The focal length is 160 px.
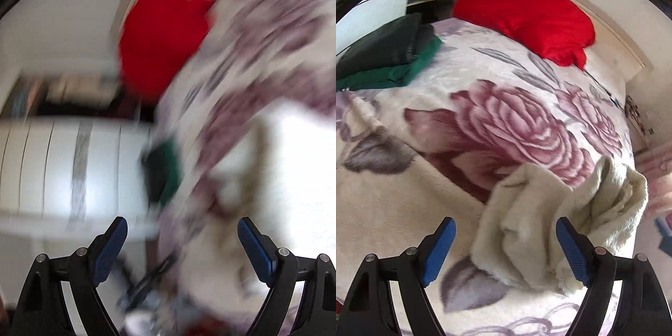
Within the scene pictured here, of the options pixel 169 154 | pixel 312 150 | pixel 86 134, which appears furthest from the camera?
pixel 86 134

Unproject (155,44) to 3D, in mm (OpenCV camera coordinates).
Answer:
(-73, -584, 584)

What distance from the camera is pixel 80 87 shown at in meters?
1.238

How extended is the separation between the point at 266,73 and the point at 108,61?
172.7 centimetres

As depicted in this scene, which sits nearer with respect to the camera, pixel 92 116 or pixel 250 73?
pixel 250 73

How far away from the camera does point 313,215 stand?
0.505 ft

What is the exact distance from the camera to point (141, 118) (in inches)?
63.64

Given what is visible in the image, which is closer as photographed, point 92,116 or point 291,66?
point 291,66

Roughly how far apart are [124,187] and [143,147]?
392 mm

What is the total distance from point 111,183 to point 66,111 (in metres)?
0.907

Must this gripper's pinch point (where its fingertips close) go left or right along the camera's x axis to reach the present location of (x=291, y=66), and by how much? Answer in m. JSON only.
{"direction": "right", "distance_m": 0.246}

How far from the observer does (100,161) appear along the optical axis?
47.85 inches

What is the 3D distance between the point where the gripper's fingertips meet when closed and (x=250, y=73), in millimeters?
391

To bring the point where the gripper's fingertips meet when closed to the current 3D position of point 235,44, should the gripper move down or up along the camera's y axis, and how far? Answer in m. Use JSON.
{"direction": "up", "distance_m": 0.432}

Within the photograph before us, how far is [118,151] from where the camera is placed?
4.244 feet

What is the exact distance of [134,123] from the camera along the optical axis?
5.128 feet

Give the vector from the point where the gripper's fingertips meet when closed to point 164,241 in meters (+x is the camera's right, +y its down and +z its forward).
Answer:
(-0.029, 0.259, 0.484)

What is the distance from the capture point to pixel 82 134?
1173 millimetres

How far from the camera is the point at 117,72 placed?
1488 millimetres

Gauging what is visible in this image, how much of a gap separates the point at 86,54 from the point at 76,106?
0.609 metres

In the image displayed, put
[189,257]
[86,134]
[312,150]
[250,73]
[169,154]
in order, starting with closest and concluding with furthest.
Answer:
[312,150]
[250,73]
[189,257]
[169,154]
[86,134]

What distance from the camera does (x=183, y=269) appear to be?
1.561 feet

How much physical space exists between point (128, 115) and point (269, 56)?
147.6cm

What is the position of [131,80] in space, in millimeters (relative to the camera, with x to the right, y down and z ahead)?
(-236, -548, 880)

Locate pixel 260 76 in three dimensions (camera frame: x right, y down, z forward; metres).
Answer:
(0.216, -0.226, 0.290)

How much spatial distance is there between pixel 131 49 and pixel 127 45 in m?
0.048

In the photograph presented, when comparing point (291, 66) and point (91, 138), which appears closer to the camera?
point (291, 66)
